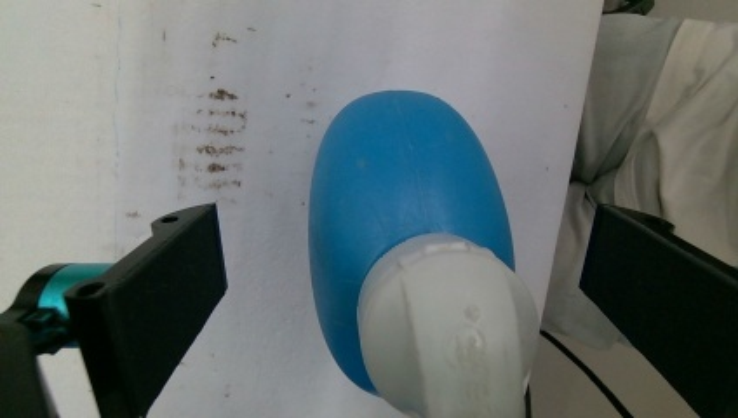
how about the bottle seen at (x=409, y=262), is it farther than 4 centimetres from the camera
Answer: Yes
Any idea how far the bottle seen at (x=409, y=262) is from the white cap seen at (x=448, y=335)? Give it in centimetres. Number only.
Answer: 1.4
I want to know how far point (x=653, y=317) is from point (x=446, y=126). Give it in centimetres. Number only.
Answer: 6.0
